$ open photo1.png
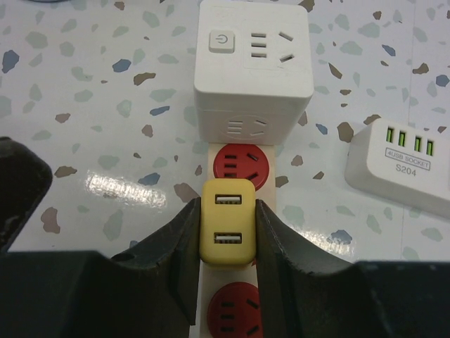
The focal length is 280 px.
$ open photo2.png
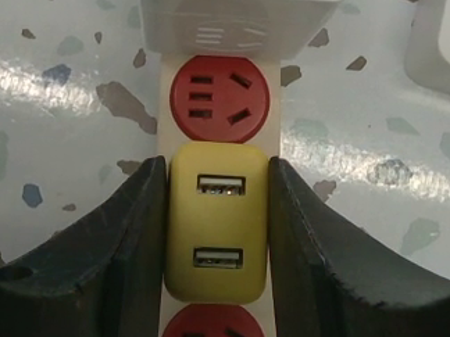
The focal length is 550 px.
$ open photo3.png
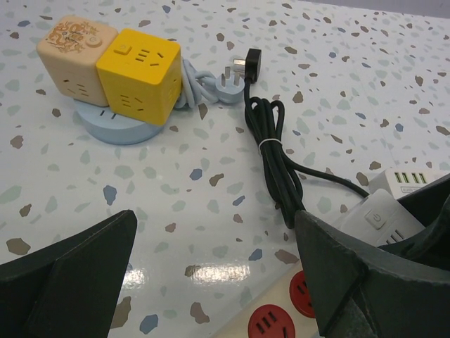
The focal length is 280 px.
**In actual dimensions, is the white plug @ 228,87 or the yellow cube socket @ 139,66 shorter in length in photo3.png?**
The white plug

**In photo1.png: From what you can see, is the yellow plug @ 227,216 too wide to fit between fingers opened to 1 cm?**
Yep

